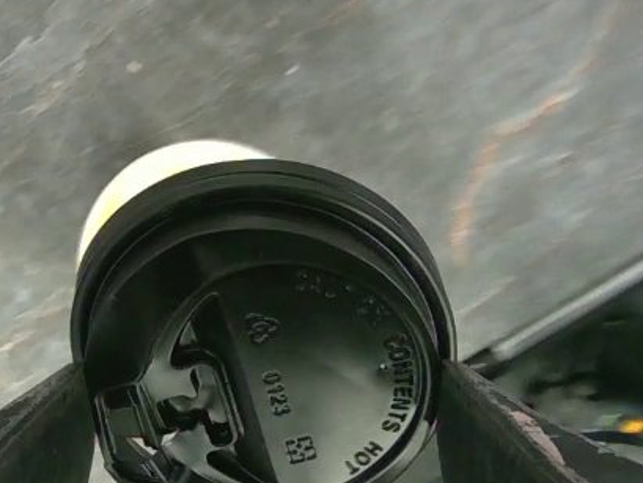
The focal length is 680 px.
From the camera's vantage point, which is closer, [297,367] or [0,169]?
[297,367]

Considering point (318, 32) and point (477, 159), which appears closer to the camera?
point (318, 32)

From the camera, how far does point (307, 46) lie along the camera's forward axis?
354 mm

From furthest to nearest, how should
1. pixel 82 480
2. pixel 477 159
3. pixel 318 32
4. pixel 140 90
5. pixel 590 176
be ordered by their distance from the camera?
pixel 590 176 → pixel 477 159 → pixel 318 32 → pixel 140 90 → pixel 82 480

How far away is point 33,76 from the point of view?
1.004 ft

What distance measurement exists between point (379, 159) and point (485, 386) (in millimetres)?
259

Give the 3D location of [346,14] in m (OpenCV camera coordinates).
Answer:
(0.012, -0.116, 0.360)

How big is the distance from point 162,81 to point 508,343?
10.06 inches

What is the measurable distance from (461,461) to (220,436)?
4.9 centimetres

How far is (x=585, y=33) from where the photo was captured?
0.418 meters

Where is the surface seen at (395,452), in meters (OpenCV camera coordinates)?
(0.016, 0.045, 0.145)

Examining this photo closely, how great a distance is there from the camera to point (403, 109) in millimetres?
379

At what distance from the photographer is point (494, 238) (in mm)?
411

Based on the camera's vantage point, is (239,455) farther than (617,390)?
No

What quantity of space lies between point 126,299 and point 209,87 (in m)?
0.225

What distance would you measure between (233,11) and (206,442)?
25.1cm

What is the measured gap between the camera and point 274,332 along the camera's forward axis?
0.136 meters

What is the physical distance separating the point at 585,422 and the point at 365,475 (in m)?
0.341

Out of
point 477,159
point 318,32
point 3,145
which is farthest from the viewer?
point 477,159

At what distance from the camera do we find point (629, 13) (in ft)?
1.405

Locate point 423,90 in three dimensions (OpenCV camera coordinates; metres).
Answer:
(0.055, -0.081, 0.382)

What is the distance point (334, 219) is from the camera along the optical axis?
13.8cm

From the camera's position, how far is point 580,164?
428 millimetres
